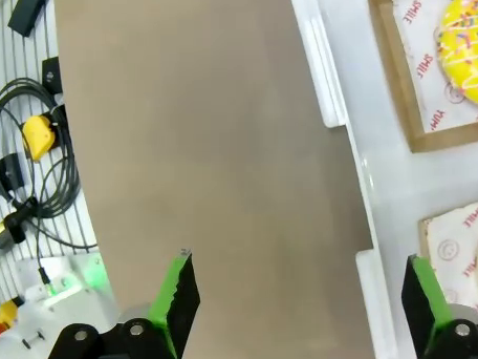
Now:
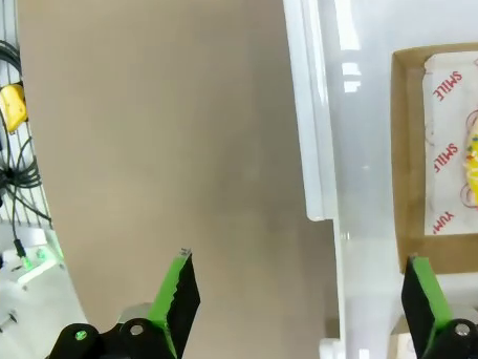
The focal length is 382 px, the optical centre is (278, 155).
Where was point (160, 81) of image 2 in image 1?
[190, 52]
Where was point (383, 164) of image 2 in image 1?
[377, 78]
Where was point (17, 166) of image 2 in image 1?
[40, 198]
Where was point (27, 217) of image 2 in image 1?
[50, 250]
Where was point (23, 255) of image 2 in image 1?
[48, 283]
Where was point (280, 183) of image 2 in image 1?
[298, 114]
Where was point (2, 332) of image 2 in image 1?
[30, 348]
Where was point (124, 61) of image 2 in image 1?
[158, 42]
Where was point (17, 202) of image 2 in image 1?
[40, 234]
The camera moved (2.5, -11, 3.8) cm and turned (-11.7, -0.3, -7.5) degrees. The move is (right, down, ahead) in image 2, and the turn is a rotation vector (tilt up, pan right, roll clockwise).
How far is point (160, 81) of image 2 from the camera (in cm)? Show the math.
Match in image 1: (190, 52)
Lens distortion: too large to triangulate
Depth ≈ 25.7 cm
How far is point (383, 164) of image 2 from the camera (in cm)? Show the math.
Match in image 1: (377, 78)
Lens distortion: small
With the camera's turn undone = (377, 78) rotated by (11.7, 0.3, 7.5) degrees = (400, 7)
Shift in y = 7 - 164 = -157 px
Pixels from centre = 7 - 155 = -148 px
Depth = (focal length * move down - pixels from centre * move ahead) / shift = (382 * (-11) - (-148) * 3.8) / (-157) = (-4202 - (-562.4)) / (-157) = -3639.6 / (-157) = 23.2 cm
